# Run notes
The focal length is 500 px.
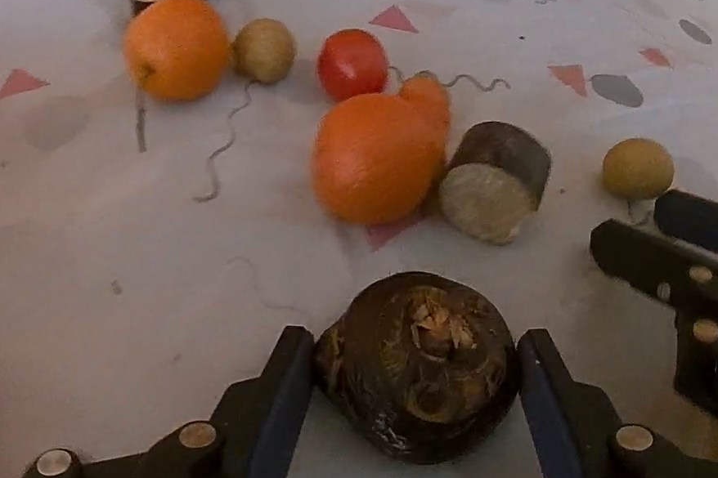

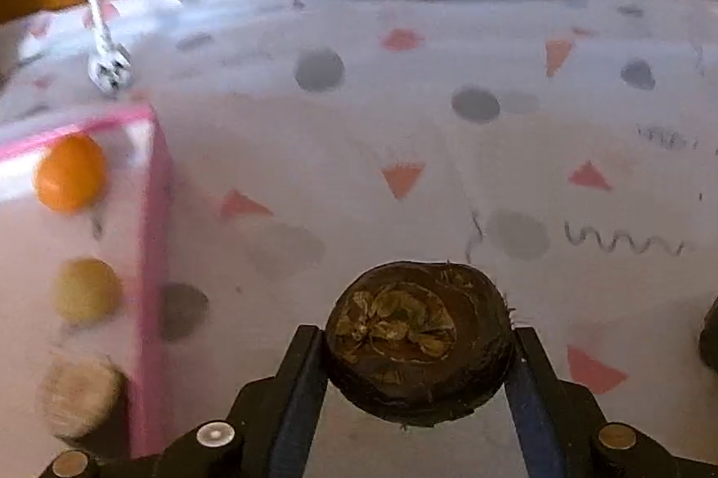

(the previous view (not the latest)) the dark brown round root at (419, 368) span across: 4.3 centimetres
